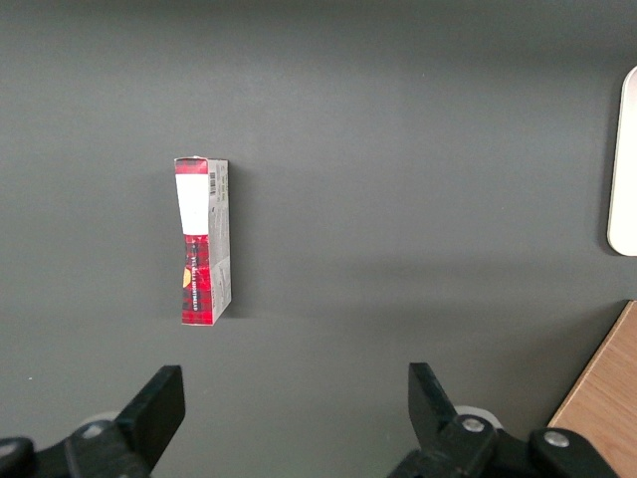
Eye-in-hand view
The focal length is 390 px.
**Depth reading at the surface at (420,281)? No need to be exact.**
56 centimetres.

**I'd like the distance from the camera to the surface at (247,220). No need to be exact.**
54 centimetres.

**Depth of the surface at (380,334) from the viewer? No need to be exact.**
57 centimetres.

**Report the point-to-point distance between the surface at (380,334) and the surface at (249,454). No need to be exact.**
29 centimetres.

